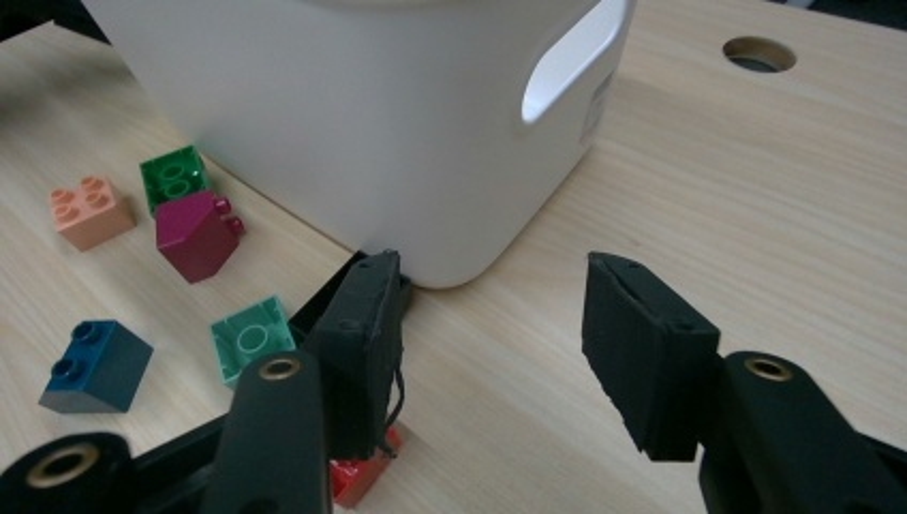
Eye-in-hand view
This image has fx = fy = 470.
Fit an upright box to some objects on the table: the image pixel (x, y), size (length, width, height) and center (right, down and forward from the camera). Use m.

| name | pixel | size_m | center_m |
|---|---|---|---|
| dark blue toy block | [103, 365] | [0.033, 0.026, 0.033] | [-0.155, 0.049, 0.200] |
| red toy block | [197, 232] | [0.034, 0.033, 0.031] | [-0.130, -0.010, 0.243] |

